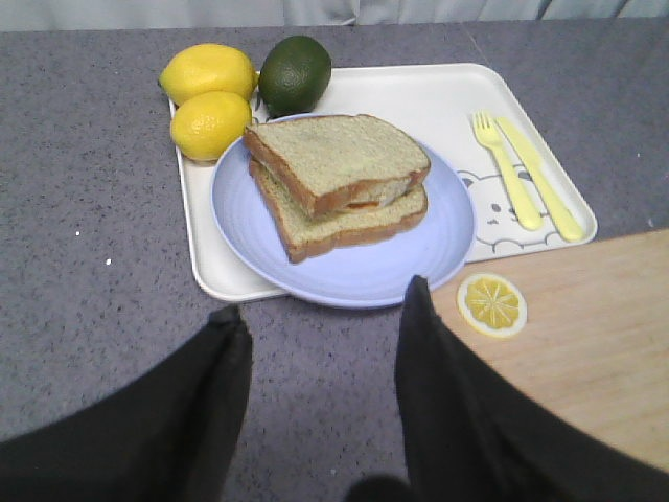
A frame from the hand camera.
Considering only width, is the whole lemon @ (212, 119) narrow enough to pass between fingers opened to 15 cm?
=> yes
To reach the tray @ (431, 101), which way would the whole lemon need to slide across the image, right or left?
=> right
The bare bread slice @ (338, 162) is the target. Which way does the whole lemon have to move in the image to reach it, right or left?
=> right
